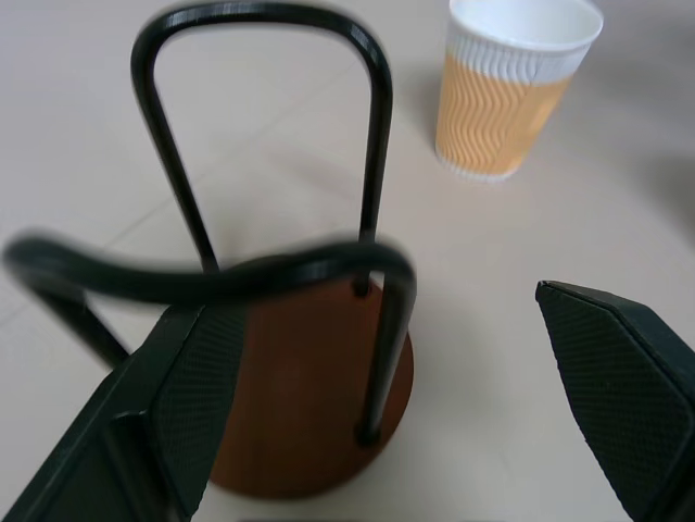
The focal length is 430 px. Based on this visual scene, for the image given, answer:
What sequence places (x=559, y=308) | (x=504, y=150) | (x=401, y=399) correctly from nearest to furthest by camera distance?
1. (x=559, y=308)
2. (x=401, y=399)
3. (x=504, y=150)

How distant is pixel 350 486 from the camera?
15.9cm

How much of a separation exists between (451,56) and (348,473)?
20.1 cm

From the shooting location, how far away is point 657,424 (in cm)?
6.4

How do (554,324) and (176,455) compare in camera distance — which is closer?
(176,455)

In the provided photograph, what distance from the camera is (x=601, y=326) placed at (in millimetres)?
78

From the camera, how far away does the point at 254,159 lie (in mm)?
272

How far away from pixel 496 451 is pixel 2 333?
0.725ft

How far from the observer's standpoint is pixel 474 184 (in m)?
0.26

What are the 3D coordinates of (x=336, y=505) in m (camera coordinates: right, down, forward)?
(-0.005, 0.088, 0.155)

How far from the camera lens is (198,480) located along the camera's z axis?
70mm

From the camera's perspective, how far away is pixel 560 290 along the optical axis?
0.10 meters

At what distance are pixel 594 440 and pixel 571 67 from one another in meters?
0.19

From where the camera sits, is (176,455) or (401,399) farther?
(401,399)

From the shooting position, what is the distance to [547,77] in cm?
20.5

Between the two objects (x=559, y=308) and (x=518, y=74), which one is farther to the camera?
(x=518, y=74)

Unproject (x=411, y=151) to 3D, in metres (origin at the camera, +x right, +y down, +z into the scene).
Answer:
(0.040, -0.073, 0.280)

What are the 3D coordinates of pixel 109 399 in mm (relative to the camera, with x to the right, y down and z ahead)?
(-34, 19, 59)

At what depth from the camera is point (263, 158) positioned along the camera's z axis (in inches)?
10.76

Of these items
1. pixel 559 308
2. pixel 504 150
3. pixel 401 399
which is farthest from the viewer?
pixel 504 150

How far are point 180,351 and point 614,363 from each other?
0.238ft

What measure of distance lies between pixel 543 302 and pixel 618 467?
3.8 cm
